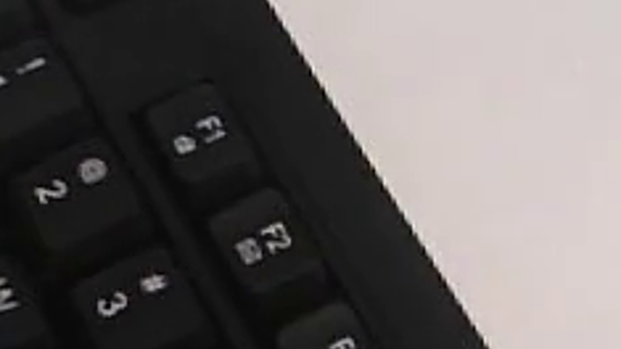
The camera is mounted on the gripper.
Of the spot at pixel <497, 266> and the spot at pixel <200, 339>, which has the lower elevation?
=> The spot at pixel <497, 266>
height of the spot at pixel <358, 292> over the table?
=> ~0.019 meters
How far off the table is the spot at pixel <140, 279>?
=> ~0.022 meters
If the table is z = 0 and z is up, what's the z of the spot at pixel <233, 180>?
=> ~0.021 meters
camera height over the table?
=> ~0.184 meters
